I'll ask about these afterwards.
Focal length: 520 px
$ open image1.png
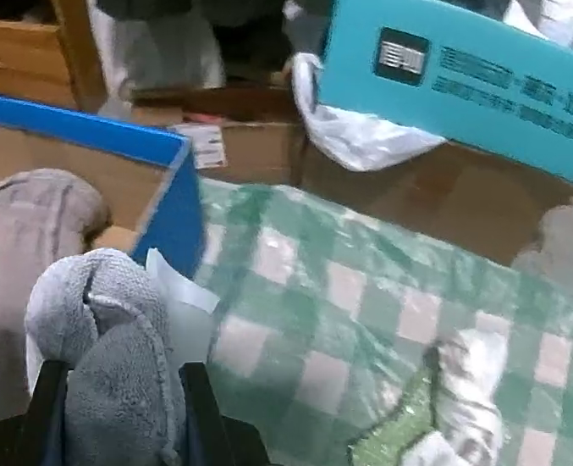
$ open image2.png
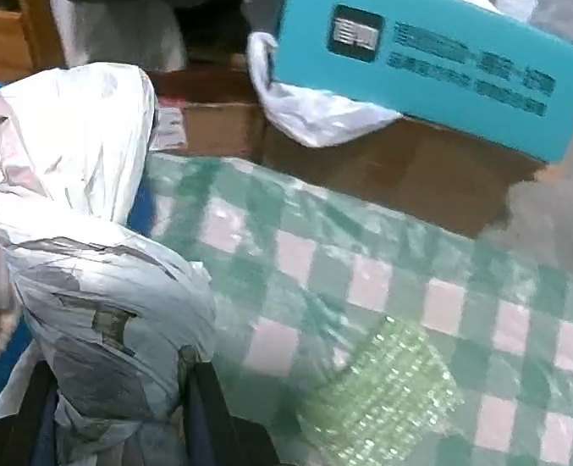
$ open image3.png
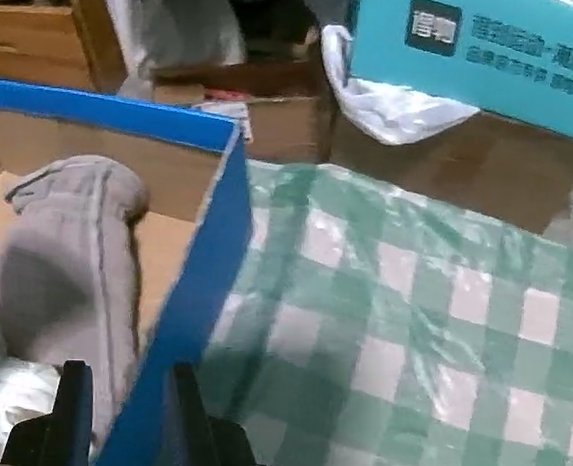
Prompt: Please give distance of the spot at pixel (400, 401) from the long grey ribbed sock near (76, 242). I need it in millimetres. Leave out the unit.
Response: 221

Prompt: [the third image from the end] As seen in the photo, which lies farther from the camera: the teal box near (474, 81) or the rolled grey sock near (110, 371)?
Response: teal box

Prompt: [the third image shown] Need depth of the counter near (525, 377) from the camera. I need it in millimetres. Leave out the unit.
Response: 325

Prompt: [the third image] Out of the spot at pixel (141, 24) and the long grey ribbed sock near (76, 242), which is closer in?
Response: long grey ribbed sock near (76, 242)

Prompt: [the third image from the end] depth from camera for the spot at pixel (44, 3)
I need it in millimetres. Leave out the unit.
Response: 845

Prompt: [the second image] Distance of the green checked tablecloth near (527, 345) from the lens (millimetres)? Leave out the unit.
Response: 361

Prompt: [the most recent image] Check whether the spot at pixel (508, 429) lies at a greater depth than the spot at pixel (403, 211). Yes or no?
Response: No

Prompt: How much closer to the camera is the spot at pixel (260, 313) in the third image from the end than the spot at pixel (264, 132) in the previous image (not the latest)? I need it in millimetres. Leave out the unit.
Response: 407

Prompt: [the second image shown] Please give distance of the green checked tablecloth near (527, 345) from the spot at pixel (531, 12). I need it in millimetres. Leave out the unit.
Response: 351

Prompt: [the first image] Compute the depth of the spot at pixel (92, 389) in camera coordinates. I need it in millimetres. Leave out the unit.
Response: 101

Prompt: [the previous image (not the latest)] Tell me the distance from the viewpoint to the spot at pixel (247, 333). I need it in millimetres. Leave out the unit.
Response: 331

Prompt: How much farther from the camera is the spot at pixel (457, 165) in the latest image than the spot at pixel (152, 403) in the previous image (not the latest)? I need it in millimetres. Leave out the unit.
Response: 506

